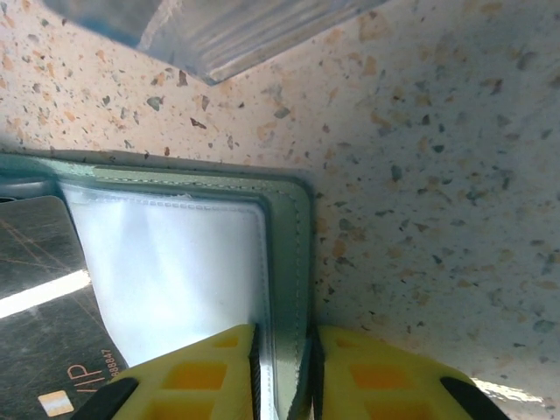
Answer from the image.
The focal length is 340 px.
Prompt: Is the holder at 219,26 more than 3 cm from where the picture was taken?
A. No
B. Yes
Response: B

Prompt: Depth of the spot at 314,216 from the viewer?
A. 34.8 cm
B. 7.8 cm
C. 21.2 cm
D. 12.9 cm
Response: B

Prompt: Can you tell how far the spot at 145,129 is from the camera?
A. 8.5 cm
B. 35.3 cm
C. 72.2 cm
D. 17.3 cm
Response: A

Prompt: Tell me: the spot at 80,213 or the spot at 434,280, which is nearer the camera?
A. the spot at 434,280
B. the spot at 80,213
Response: A

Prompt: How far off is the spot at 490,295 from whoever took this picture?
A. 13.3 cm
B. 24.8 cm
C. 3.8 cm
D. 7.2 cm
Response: D

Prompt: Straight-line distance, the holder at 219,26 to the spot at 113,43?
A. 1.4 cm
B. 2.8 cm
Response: B

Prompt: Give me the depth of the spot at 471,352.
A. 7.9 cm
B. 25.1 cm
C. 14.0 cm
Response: A

